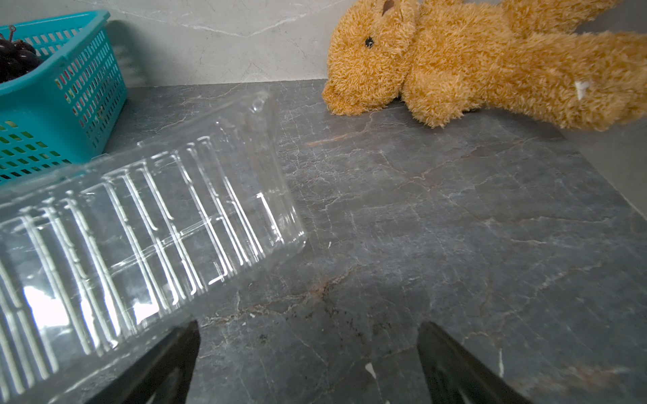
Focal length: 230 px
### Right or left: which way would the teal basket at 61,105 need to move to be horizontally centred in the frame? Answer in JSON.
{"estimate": "right"}

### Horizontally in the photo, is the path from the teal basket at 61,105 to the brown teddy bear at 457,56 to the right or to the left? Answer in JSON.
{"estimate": "right"}

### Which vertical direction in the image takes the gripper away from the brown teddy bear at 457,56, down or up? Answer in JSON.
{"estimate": "down"}

